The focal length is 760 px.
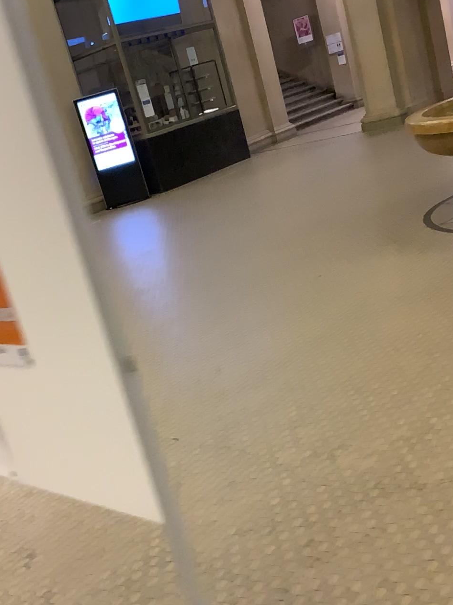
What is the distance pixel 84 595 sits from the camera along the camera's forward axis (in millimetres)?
2454

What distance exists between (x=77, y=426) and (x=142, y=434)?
16 centimetres

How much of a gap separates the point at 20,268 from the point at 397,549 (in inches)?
59.5

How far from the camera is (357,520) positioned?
2468 millimetres

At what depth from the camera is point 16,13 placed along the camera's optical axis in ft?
3.65

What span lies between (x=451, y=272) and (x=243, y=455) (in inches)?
85.5

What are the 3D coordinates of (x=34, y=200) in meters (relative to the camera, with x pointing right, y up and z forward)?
(-0.30, 0.16, 1.21)

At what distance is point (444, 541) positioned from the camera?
2.25 meters

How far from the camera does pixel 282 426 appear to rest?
327 centimetres

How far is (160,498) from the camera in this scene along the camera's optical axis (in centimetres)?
132

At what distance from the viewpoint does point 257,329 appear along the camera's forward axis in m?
4.57

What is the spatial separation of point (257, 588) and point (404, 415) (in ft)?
3.58

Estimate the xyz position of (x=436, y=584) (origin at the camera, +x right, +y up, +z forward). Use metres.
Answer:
(0.57, -0.77, 2.08)

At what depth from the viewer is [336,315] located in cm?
447

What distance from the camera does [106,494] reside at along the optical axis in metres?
1.38

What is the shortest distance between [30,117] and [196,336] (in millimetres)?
3569

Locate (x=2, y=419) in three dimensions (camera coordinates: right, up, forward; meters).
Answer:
(-0.46, -0.24, 1.57)
